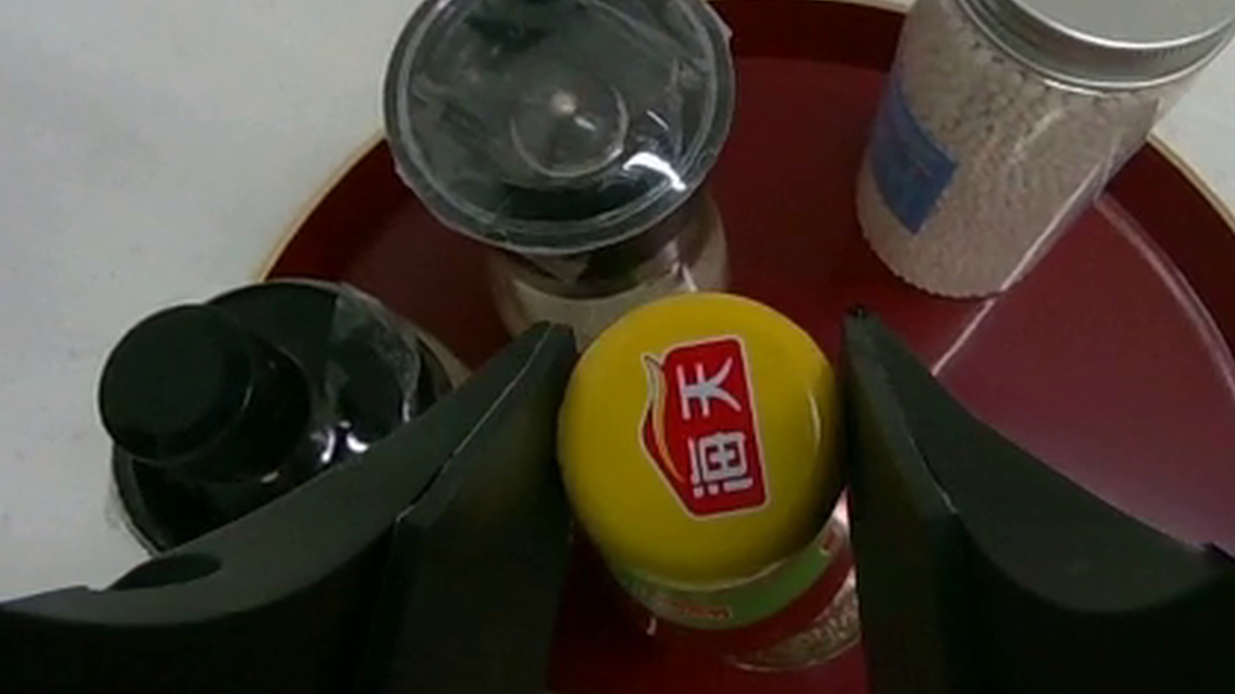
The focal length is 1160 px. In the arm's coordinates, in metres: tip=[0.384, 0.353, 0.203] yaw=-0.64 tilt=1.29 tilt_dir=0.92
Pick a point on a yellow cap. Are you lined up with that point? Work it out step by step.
Yellow cap: pixel (698, 421)
Spot straight below the gripper: (707, 348)
Error right in the picture ≈ -0.001 m
Error up in the picture ≈ -0.014 m
Picture right, in the arm's axes = (cos(yaw), sin(yaw)) = (cos(-0.64), sin(-0.64)) = (0.802, -0.597)
Picture up, in the arm's axes = (-sin(yaw), cos(yaw)) = (0.597, 0.802)
Move = error right × picture right + error up × picture up = -0.001 × (0.802, -0.597) + (-0.014) × (0.597, 0.802) = (-0.009, -0.011) m
New position = tip + move = (0.384, 0.353) + (-0.009, -0.011) = (0.375, 0.342) m
Length of the move = √((-0.009)² + (-0.011)²) = 0.014 m
Lined up (within 0.02 m)? 0.014 < 0.02, so yes
